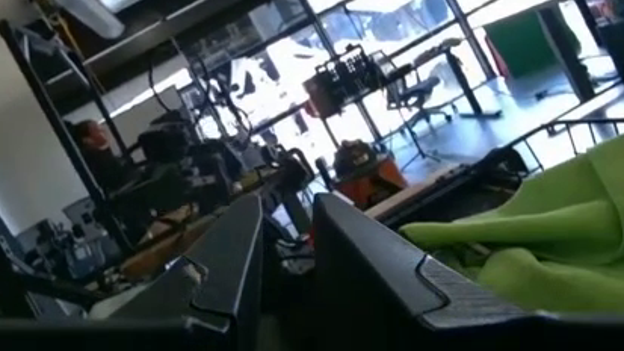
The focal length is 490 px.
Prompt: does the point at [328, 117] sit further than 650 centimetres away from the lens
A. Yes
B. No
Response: B

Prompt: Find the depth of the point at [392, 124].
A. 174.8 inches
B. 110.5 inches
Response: A

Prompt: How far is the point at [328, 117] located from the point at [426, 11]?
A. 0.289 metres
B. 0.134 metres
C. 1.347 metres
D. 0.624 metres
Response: C

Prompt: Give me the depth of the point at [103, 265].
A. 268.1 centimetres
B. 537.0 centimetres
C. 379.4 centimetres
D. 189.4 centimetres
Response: D

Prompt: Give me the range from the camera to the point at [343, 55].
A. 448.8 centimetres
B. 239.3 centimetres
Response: A

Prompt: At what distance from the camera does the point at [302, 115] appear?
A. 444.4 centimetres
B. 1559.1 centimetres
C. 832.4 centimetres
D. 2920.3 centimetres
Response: A

